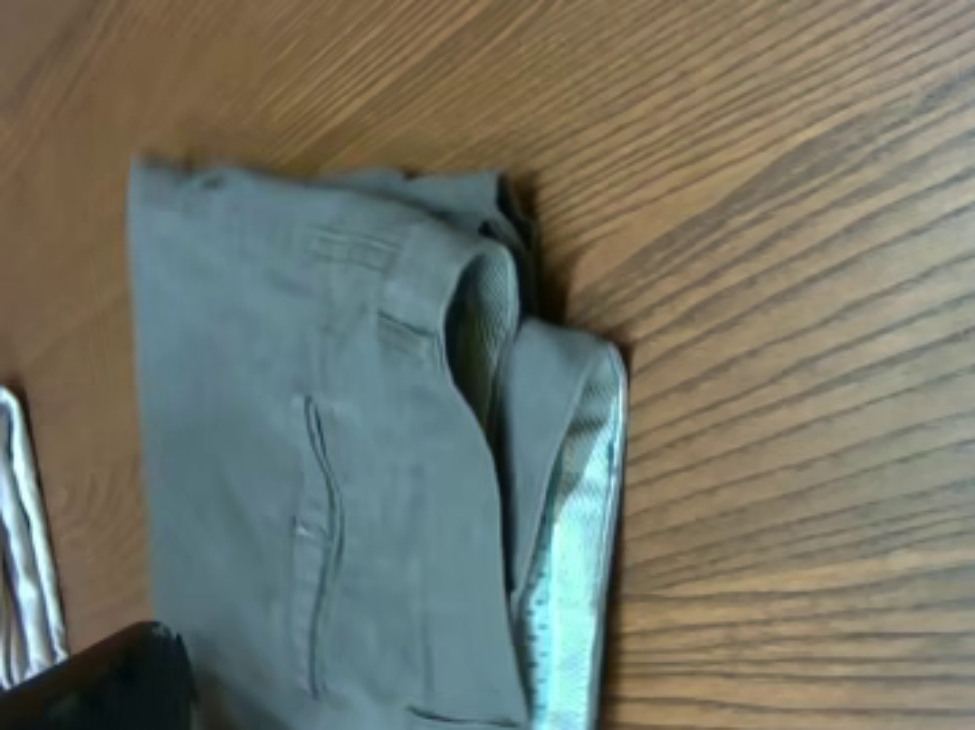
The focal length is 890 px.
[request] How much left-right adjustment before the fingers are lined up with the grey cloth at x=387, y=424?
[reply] left 7.9 cm
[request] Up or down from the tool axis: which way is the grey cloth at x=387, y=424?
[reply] down
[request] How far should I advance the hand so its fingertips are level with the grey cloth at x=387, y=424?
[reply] 20.9 cm
